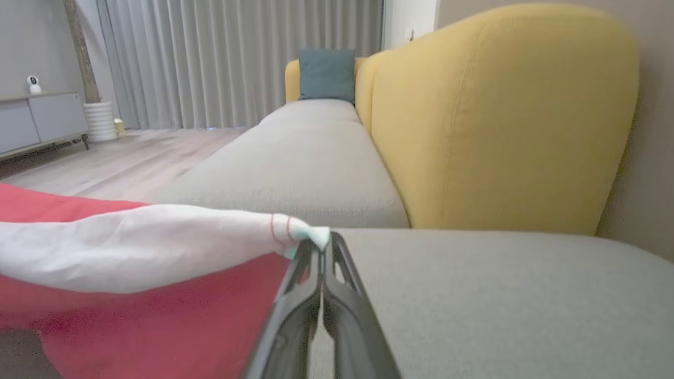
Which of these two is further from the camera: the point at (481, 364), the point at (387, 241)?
point at (387, 241)
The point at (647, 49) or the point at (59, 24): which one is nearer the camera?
point at (647, 49)
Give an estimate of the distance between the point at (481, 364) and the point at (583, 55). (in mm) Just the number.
479
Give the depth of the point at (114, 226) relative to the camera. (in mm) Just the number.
112
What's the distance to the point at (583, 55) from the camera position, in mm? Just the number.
490
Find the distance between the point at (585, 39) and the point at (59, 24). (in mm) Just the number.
3942
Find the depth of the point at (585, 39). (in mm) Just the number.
489
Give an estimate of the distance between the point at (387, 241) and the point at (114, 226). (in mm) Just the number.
340
